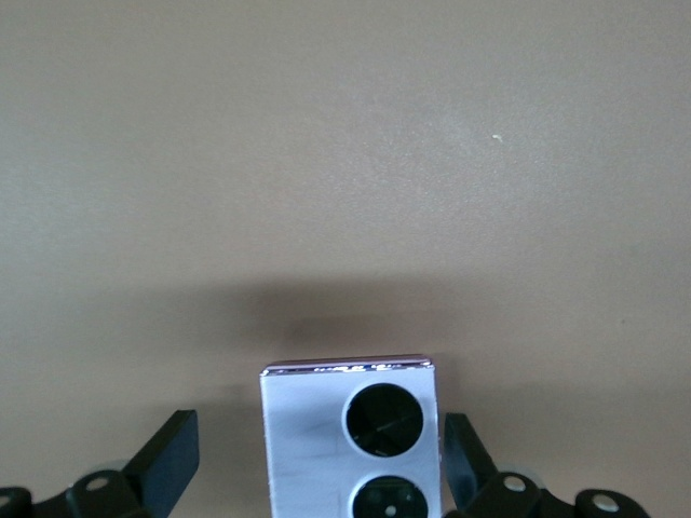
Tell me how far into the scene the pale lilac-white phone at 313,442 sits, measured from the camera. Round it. 17 cm
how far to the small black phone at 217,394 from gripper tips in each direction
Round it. This image doesn't seem to have a small black phone in it.
